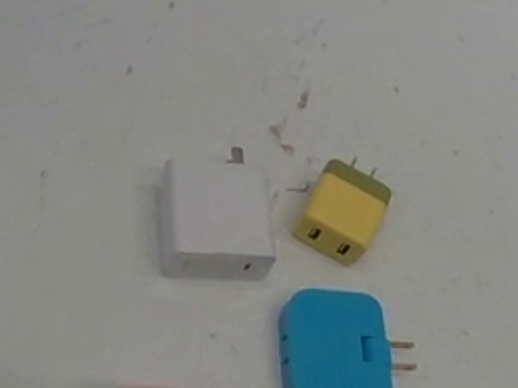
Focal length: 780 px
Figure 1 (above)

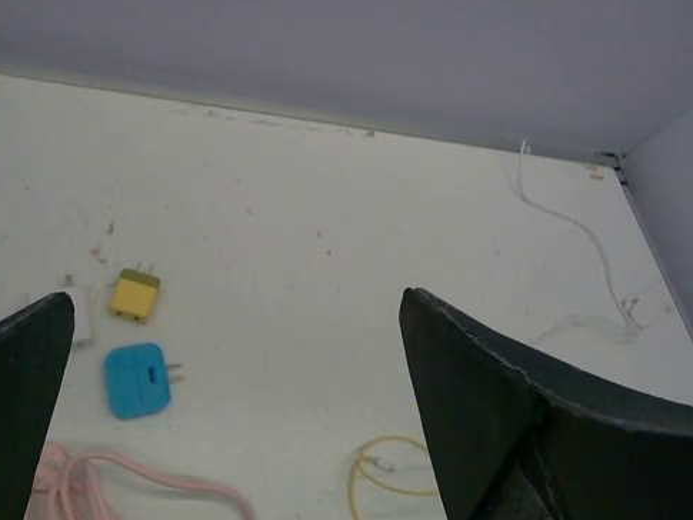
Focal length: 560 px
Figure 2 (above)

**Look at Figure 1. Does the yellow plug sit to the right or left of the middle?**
right

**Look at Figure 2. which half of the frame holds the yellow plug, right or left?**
left

